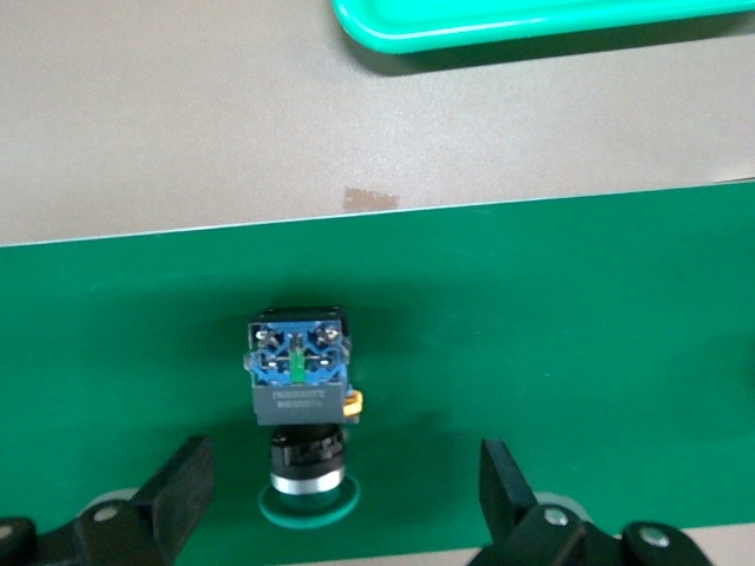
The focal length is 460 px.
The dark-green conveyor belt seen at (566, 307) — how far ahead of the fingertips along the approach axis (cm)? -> 2.7 centimeters
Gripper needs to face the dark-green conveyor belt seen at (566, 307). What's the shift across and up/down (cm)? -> right: 8.7 centimeters / up: 4.8 centimeters
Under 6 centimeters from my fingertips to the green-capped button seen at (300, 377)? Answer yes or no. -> yes
